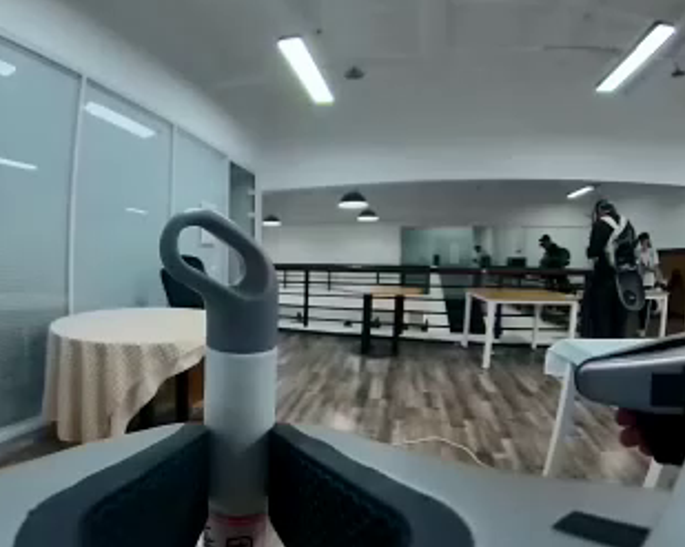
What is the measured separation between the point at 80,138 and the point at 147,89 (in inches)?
36.79

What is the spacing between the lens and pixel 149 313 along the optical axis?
5.822 feet

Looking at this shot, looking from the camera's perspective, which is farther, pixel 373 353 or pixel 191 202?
pixel 373 353

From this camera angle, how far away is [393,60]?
394.3 cm

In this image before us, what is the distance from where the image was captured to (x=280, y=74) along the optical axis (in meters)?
3.374

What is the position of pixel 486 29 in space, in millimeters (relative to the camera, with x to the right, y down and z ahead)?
(1808, -2686, 3398)

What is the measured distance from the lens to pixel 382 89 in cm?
442.1

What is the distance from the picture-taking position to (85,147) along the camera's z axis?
1.699m

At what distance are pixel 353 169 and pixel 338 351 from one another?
2.443m

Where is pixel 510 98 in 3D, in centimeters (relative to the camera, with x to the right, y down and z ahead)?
(234.7, -224.2, 421.9)

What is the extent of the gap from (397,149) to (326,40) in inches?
66.01

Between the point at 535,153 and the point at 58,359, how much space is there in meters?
5.275

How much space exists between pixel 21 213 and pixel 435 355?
163.01 inches

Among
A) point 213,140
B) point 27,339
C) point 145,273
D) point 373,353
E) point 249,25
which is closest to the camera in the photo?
point 27,339

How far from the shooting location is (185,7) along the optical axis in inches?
96.08

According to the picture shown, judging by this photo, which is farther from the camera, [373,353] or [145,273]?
[373,353]

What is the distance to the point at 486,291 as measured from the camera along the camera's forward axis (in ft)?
13.929

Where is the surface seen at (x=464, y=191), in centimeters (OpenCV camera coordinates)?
(205.2, -132.4, 565.3)

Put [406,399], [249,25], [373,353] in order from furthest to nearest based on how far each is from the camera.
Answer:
[373,353] → [249,25] → [406,399]

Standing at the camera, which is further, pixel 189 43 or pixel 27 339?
pixel 189 43

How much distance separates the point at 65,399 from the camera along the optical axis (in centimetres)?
103.1

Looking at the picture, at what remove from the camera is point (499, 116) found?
14.019 ft

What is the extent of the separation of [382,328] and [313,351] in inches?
53.87
